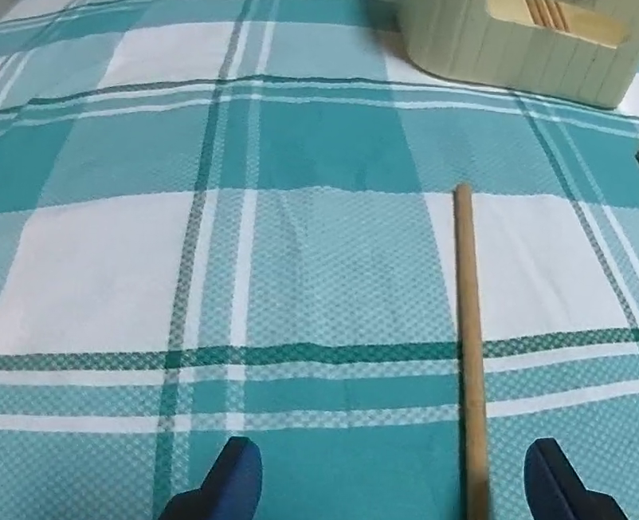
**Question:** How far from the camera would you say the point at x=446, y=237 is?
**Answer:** Around 19.2 cm

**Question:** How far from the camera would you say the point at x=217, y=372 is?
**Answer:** Around 15.0 cm

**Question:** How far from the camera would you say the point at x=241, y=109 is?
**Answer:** Around 24.3 cm

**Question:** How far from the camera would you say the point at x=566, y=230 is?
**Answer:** Around 20.1 cm

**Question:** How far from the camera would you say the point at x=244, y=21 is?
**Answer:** Around 32.0 cm

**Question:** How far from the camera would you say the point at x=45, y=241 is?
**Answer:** Around 18.4 cm

